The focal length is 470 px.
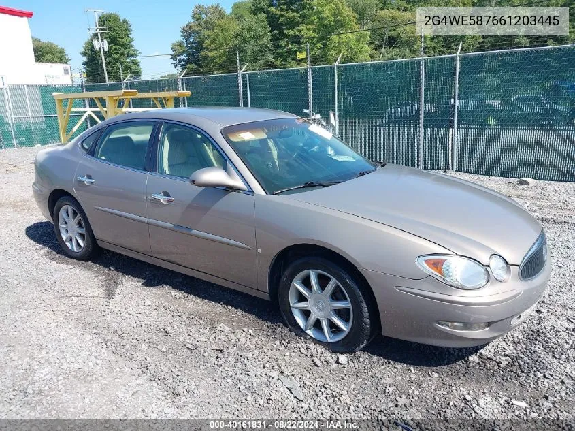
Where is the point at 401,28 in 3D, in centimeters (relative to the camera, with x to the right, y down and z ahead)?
(1344, -2206, 5606)

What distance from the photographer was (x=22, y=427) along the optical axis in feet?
8.57

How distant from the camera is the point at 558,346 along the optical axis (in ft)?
10.7

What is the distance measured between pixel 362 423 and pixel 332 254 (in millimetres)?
1056

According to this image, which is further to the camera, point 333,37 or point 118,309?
point 333,37

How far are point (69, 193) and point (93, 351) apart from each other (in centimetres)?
222

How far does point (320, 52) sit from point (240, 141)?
40136mm

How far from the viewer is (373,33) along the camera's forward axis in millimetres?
56375

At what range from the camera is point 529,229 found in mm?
3295

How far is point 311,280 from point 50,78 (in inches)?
1907

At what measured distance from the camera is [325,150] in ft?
14.0

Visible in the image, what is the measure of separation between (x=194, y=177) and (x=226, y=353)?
130 cm

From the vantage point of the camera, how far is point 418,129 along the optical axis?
32.6ft

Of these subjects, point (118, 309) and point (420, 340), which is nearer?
point (420, 340)

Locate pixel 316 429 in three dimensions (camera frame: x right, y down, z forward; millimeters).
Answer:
(155, 1158, 2568)

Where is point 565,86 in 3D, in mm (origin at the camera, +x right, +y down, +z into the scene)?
(4841, -2237, 8242)

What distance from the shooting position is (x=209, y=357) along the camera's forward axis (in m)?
3.25

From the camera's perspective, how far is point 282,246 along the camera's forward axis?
3318 mm

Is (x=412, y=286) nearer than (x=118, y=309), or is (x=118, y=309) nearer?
(x=412, y=286)

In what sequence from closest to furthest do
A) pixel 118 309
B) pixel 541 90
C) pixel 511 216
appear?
pixel 511 216
pixel 118 309
pixel 541 90

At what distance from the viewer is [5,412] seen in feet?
9.01

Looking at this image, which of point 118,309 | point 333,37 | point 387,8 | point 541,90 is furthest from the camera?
point 387,8

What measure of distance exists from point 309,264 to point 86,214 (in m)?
2.73
